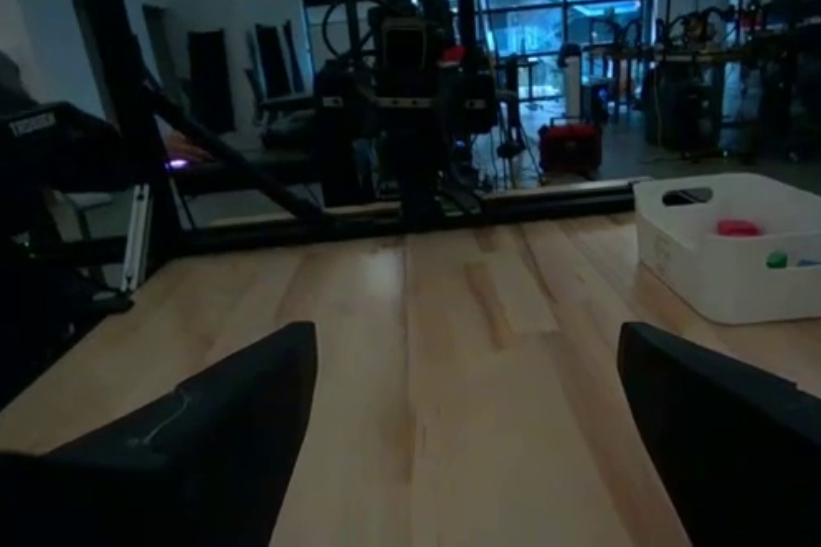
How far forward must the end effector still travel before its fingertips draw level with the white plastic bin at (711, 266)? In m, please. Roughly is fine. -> 0.31 meters
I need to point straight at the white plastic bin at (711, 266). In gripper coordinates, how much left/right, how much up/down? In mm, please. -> right: 227 millimeters, down: 110 millimeters
